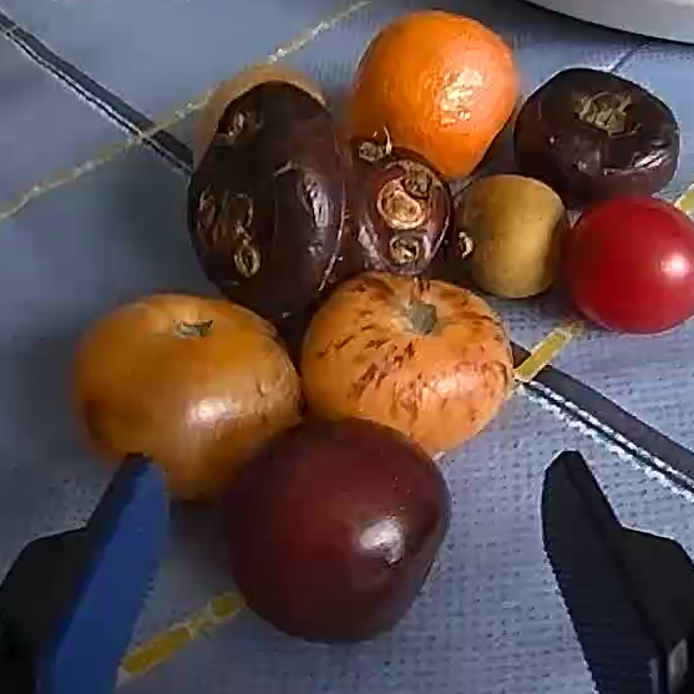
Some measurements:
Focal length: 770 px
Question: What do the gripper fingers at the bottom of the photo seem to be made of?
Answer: Plastic, most likely

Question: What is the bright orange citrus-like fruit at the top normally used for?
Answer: It is normally peeled and eaten or squeezed for juice.

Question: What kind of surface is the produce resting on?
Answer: A blue-grey cloth with stripes

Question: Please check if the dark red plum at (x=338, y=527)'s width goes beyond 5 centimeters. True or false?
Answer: false

